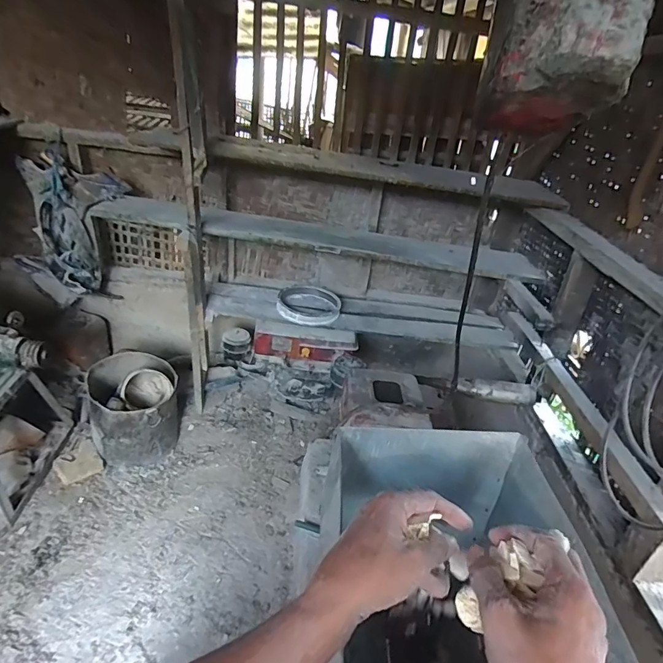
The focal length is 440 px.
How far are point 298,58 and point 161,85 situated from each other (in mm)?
496

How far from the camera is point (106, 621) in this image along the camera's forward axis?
1.263m

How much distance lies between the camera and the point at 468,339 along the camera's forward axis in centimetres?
187.2

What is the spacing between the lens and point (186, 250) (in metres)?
1.557

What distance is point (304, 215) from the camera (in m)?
1.966

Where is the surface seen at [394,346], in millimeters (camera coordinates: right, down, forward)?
(325, 78, 2256)

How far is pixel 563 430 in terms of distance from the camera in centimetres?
148.6

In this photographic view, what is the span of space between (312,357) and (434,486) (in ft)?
4.765

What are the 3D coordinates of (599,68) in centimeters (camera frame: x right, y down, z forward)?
(27.9, -27.4, 45.4)

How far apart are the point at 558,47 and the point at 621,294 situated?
1012mm

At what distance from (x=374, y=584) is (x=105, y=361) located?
1.714 meters

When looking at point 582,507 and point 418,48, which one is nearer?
point 582,507

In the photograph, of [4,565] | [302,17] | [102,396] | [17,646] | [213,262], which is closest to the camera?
[17,646]

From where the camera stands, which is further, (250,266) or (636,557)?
(250,266)

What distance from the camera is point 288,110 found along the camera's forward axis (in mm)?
1668

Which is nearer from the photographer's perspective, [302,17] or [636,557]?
[636,557]

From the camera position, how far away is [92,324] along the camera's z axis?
2.002 meters

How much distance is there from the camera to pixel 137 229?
195.3cm

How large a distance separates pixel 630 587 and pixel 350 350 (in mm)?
1182

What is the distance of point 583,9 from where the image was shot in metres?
0.441

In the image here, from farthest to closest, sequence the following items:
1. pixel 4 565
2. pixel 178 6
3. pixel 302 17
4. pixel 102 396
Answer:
pixel 102 396 > pixel 302 17 > pixel 4 565 > pixel 178 6

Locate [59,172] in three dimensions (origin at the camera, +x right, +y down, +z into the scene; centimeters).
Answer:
(-97.5, -56.9, 156.3)

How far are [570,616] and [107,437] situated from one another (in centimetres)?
169.8
